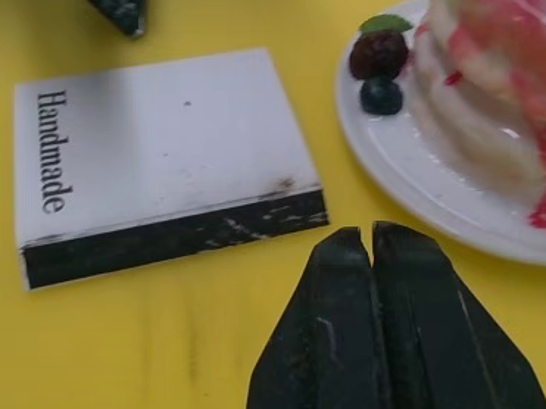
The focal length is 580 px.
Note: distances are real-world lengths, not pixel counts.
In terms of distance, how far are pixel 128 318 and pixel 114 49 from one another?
10.5 centimetres

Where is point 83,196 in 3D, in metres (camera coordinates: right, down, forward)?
(-0.053, -0.002, 0.167)

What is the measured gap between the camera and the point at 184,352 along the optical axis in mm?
148

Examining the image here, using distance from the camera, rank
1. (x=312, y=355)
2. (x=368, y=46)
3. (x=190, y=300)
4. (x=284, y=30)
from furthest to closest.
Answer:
1. (x=284, y=30)
2. (x=368, y=46)
3. (x=190, y=300)
4. (x=312, y=355)

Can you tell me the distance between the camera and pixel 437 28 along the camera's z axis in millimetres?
155

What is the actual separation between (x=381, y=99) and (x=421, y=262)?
0.347 ft

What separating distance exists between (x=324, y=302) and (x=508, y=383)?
2.3 centimetres

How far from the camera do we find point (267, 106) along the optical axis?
7.53 inches

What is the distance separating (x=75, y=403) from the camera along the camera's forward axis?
141mm

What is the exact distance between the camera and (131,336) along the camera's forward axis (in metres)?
0.151

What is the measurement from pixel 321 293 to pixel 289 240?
9.4cm

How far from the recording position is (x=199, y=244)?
163 mm

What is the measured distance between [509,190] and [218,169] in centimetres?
8.5

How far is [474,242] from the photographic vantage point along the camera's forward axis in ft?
0.511

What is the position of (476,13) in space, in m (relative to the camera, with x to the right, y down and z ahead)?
(0.051, -0.048, 0.139)

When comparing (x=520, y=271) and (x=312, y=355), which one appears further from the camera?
(x=520, y=271)

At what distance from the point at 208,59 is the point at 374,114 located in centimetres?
6.5

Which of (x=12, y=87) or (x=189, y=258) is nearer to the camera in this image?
(x=189, y=258)

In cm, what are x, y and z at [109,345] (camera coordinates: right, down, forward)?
(-4.1, 3.5, 14.9)

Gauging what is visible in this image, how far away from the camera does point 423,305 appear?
0.071m

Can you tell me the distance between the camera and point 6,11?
222 millimetres

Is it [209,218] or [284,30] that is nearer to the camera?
[209,218]

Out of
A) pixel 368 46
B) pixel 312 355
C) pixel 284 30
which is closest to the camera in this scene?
pixel 312 355
